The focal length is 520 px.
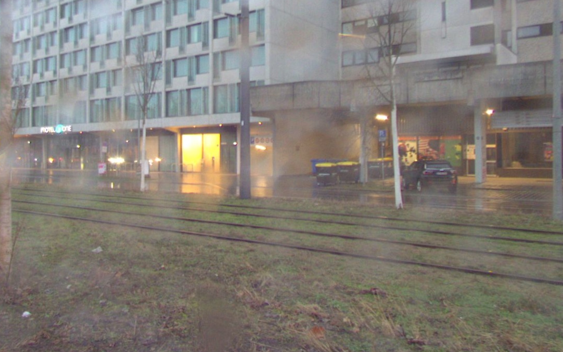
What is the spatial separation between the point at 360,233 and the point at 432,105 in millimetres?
32569

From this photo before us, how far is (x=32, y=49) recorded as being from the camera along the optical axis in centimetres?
5863

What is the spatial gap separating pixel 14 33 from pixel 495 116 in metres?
55.5

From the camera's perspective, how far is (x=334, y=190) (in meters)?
30.2

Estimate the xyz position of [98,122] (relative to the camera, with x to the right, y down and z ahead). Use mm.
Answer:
(-19075, -5389, 51821)

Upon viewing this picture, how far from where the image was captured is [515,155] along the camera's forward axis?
40999mm

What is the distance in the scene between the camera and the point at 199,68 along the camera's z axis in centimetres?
4544

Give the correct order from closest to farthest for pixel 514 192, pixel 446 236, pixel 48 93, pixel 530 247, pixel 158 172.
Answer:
pixel 530 247, pixel 446 236, pixel 514 192, pixel 158 172, pixel 48 93

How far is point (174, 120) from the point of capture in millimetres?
46289

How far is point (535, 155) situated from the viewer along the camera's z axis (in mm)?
49042

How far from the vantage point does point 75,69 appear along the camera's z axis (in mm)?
54303

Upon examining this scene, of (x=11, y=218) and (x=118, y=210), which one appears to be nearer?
(x=11, y=218)

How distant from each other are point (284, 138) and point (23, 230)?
1326 inches

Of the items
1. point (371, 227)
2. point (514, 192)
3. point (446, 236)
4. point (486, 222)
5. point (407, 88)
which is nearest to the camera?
point (446, 236)

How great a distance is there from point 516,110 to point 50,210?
28.2 meters

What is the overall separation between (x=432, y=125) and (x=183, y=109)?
20.5 metres

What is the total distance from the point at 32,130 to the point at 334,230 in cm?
5803

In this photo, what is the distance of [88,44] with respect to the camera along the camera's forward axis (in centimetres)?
5278

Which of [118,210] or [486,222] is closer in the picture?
[486,222]

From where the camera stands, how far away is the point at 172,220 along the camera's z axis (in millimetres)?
11120

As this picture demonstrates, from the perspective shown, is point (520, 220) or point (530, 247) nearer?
point (530, 247)

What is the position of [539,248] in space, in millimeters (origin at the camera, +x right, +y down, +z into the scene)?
(3850, 1039, 8764)

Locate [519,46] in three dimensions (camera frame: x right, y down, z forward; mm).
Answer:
(17948, -9780, 42872)
